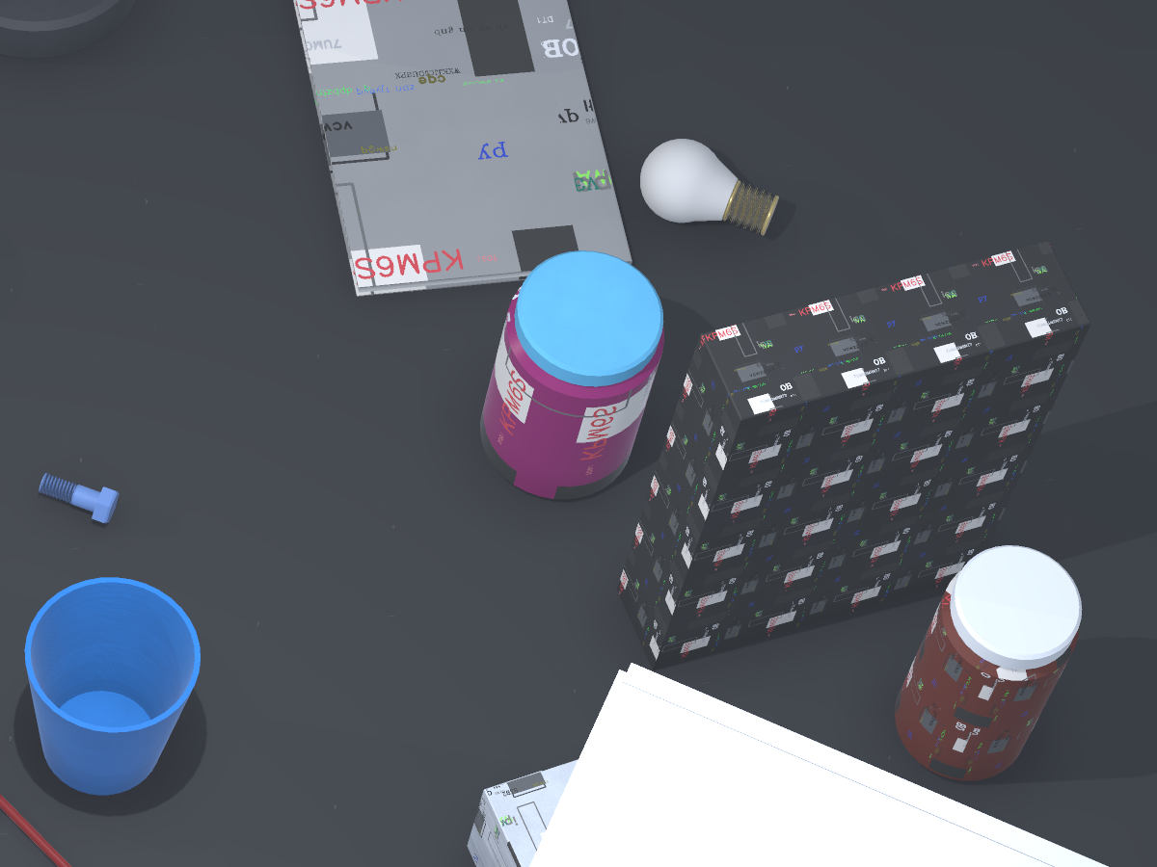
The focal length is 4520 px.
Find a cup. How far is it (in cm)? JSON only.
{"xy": [109, 680], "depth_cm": 243.2}
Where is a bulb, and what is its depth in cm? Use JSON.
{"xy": [699, 187], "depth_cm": 262.0}
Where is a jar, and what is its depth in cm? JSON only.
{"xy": [573, 375], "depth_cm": 243.5}
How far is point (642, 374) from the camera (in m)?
2.457
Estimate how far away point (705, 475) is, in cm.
233.9
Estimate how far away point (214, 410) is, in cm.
254.4
